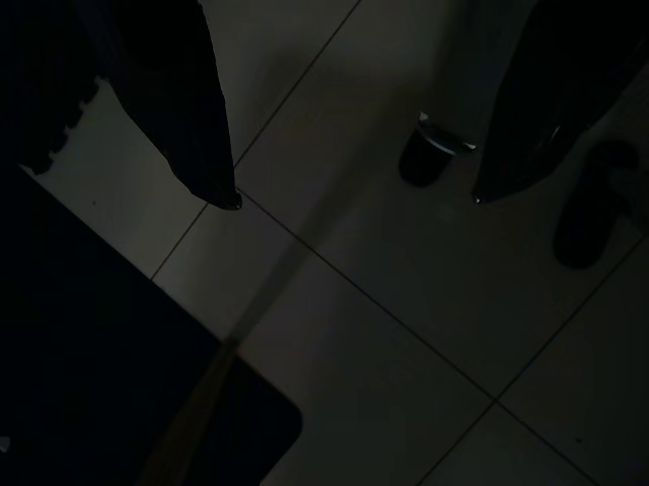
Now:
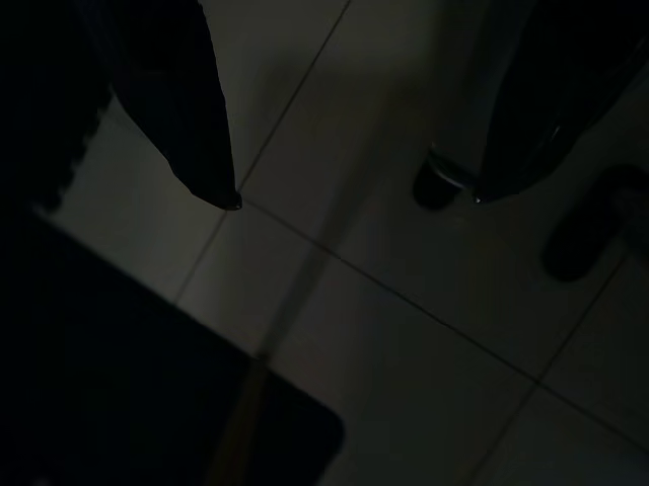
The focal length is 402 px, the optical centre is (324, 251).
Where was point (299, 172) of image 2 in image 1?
[289, 165]
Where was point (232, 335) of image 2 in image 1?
[205, 318]
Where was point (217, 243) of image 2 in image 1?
[200, 225]
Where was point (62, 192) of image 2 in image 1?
[53, 156]
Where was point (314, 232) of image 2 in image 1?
[297, 226]
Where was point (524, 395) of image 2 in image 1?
[482, 412]
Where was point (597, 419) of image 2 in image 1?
[549, 444]
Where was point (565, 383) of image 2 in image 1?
[523, 405]
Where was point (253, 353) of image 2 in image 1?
[222, 337]
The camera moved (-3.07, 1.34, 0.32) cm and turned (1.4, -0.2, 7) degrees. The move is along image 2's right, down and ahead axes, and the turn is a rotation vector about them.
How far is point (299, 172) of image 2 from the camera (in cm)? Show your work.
In image 1: (289, 165)
Lens distortion: small
Corrected for the turn = (289, 165) rotated by (-1.4, 0.2, -7) degrees = (281, 180)
Parallax in x = 281 - 299 = -18 px
Pixels from centre = 281 - 324 = -43 px
Depth = (focal length × move right - pixels from centre × move ahead) / parallax = (402 × (-3.07) - (-43) × 0.32) / (-18) = (-1234.14 - (-13.76)) / (-18) = -1220.38 / (-18) = 67.8 cm
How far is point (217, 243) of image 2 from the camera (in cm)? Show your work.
In image 1: (200, 225)
Lens distortion: small
Corrected for the turn = (200, 225) rotated by (-1.4, 0.2, -7) degrees = (200, 250)
Parallax in x = 200 - 217 = -17 px
Pixels from centre = 200 - 324 = -124 px
Depth = (focal length × move right - pixels from centre × move ahead) / parallax = (402 × (-3.07) - (-124) × 0.32) / (-17) = (-1234.14 - (-39.68)) / (-17) = -1194.46 / (-17) = 70.3 cm
